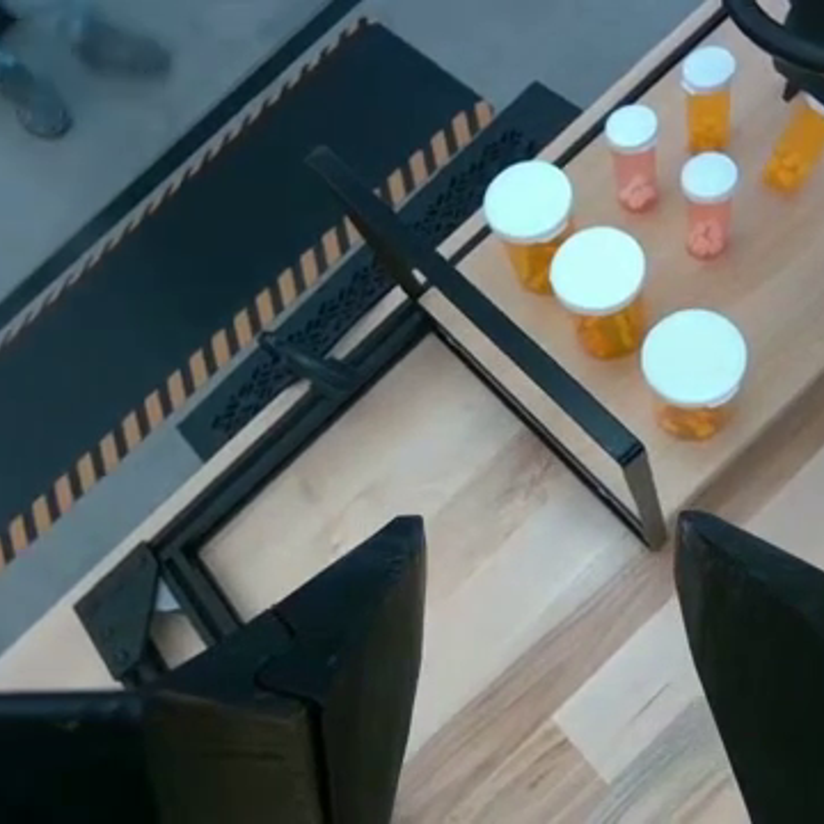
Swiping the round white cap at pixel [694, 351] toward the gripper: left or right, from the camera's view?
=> Left
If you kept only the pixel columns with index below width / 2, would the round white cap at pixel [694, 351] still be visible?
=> No
